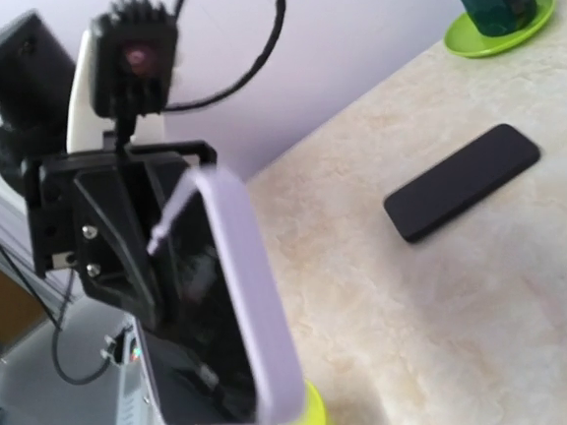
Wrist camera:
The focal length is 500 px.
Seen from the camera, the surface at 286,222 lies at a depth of 59.3 cm.
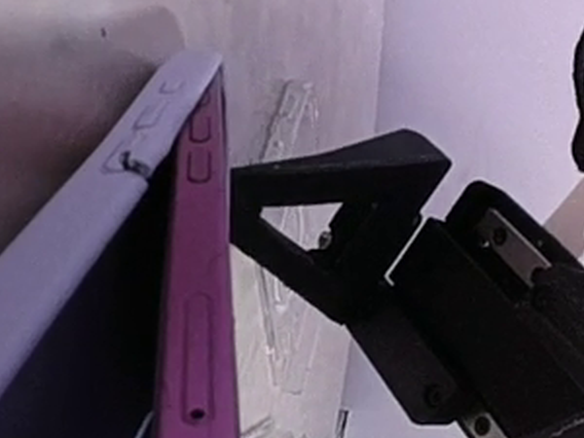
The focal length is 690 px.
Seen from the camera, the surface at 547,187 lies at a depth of 73.4 cm.
